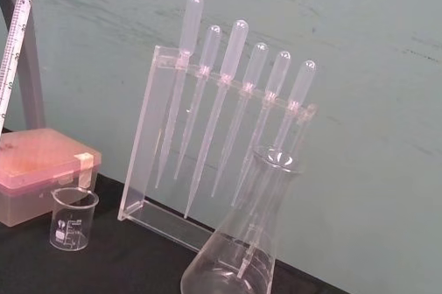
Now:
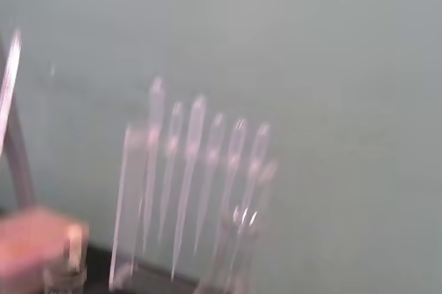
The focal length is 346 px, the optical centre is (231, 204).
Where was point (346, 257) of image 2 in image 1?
[360, 223]
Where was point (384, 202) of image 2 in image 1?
[412, 170]
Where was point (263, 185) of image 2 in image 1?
[300, 126]
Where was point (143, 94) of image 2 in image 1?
[169, 21]
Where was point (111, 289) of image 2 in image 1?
[120, 218]
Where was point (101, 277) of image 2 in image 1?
[109, 208]
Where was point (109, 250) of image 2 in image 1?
[122, 180]
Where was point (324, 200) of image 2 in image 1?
[348, 161]
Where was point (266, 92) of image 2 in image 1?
[304, 33]
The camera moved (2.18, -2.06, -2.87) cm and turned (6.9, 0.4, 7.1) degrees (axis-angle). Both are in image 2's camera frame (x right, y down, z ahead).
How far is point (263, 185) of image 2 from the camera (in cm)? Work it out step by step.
In image 1: (300, 126)
Lens distortion: small
Corrected for the turn = (300, 126) rotated by (-6.9, -0.4, -7.1) degrees = (289, 161)
Disparity in x = 289 - 263 = 26 px
Pixels from centre = 289 - 231 = 58 px
Depth = (focal length * move right - pixels from centre * move ahead) / disparity = (346 * 2.18 - 58 * (-2.87)) / 26 = (754.28 - (-166.46)) / 26 = 920.74 / 26 = 35.4 cm
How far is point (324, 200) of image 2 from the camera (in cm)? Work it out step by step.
In image 1: (348, 161)
Lens distortion: small
Corrected for the turn = (348, 161) rotated by (-6.9, -0.4, -7.1) degrees = (341, 189)
Disparity in x = 341 - 324 = 17 px
Pixels from centre = 341 - 231 = 110 px
Depth = (focal length * move right - pixels from centre * move ahead) / disparity = (346 * 2.18 - 110 * (-2.87)) / 17 = (754.28 - (-315.7)) / 17 = 1069.98 / 17 = 62.9 cm
